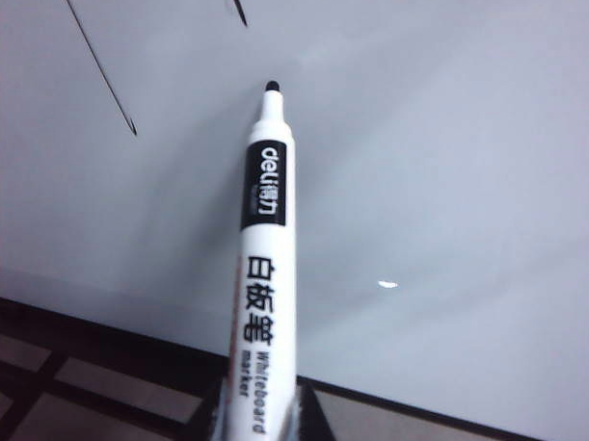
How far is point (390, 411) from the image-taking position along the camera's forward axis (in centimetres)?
33.0

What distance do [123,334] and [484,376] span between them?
12.75 inches

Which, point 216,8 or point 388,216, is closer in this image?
point 216,8

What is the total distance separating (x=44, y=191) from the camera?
0.271 m

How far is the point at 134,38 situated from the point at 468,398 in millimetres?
269

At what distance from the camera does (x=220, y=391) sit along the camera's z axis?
3.61 inches

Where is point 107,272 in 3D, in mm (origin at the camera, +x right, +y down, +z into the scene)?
(-139, 38, 332)

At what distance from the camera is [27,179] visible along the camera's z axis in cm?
26.8

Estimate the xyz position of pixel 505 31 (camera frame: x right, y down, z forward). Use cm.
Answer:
(5.5, -4.9, 11.3)

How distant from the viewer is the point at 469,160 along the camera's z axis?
146 millimetres

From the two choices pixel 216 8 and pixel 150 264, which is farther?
pixel 150 264

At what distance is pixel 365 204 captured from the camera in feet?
0.586

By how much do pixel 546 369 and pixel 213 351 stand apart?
0.256 meters

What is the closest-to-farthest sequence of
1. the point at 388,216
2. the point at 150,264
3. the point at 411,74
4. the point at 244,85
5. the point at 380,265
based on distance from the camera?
the point at 411,74 → the point at 244,85 → the point at 388,216 → the point at 380,265 → the point at 150,264

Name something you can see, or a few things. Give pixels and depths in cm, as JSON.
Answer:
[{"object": "marker pen", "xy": [266, 278], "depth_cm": 10.1}]

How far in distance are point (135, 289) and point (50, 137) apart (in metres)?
0.146

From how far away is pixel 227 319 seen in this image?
0.316m

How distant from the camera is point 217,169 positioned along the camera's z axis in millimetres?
196
